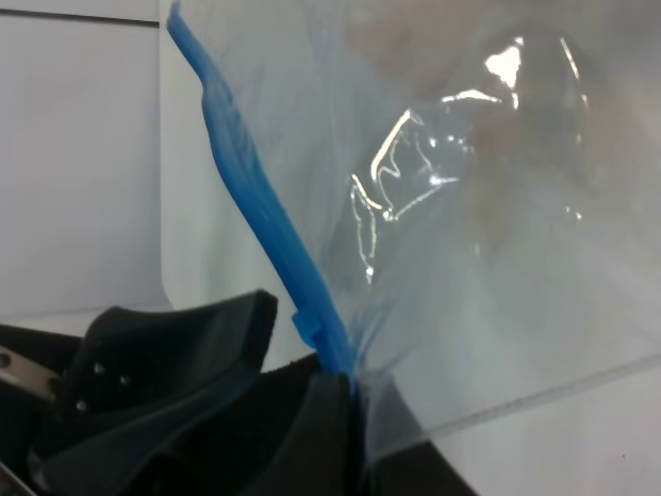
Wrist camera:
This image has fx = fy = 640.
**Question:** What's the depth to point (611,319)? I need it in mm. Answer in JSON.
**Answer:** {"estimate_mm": 225}

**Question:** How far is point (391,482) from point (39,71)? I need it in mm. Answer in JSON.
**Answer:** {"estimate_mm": 755}

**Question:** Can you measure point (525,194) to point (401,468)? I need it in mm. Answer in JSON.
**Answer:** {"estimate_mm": 187}

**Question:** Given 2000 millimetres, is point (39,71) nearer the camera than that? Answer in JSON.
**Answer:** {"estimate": true}

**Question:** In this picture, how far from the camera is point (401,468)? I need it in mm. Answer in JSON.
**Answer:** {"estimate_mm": 84}

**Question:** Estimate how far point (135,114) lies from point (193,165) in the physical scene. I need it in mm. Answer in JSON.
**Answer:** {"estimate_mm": 169}

